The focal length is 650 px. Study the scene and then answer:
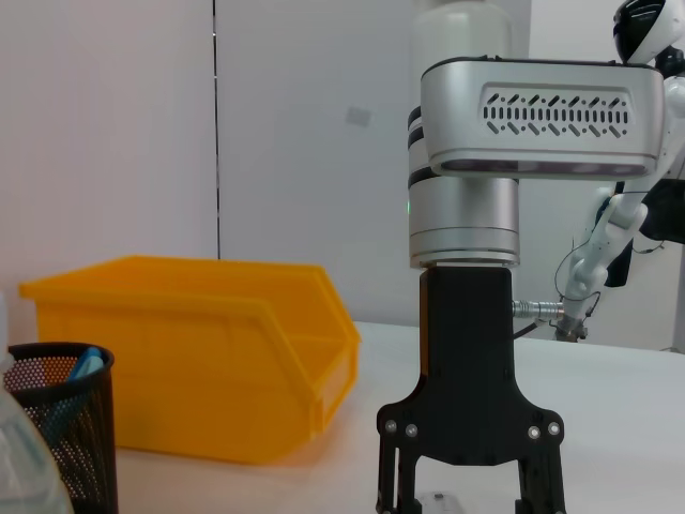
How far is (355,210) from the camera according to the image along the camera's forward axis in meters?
0.84

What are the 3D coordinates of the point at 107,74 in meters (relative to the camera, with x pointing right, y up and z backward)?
(-0.232, 0.189, -0.669)

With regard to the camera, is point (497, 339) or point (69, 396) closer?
point (497, 339)

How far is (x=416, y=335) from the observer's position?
765 millimetres

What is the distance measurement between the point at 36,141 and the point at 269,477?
36.4 centimetres

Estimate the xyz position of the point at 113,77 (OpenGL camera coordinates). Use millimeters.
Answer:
(-228, 189, -679)

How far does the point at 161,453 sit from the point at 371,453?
14.9 cm

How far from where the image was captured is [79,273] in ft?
1.68

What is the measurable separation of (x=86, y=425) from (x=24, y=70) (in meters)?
0.37

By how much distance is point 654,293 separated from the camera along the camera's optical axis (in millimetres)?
2287

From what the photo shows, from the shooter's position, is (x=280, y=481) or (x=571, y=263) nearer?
(x=280, y=481)

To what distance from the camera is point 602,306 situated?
234.5 cm

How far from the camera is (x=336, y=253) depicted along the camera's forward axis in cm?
85.5

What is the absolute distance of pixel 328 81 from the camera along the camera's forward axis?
82.6 centimetres

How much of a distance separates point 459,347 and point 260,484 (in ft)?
0.78

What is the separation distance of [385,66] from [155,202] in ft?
1.05

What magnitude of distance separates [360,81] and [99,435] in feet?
1.94

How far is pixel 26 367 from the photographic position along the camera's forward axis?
36.9 centimetres

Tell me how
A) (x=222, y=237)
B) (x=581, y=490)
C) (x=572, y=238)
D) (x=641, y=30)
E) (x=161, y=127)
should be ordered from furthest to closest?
(x=572, y=238), (x=641, y=30), (x=222, y=237), (x=161, y=127), (x=581, y=490)

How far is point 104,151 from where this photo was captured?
0.67 metres

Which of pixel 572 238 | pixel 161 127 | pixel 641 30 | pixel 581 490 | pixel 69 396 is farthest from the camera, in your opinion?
pixel 572 238

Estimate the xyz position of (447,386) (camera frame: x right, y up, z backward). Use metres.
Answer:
(0.040, -0.045, -0.235)

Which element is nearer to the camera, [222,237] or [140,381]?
[140,381]
